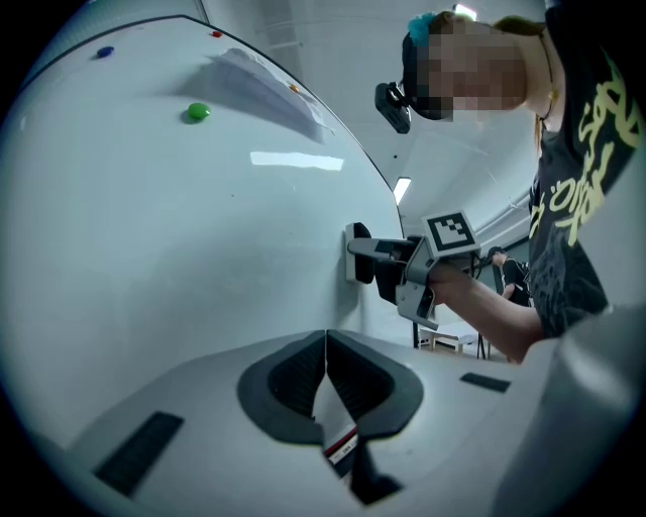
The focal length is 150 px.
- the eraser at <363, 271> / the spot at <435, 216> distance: 143 mm
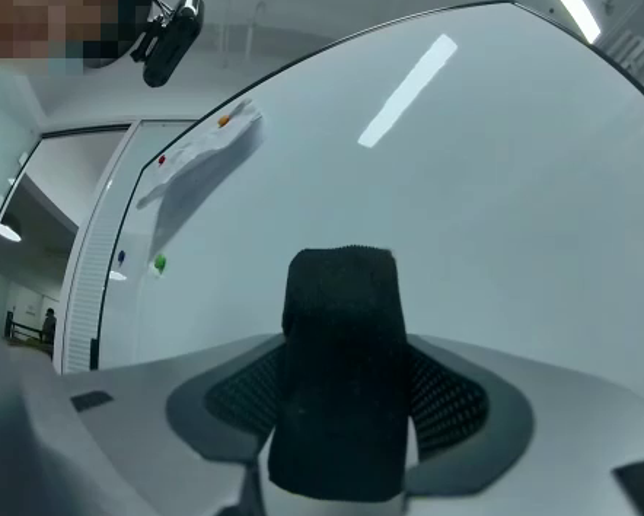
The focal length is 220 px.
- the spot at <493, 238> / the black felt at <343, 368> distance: 154 mm
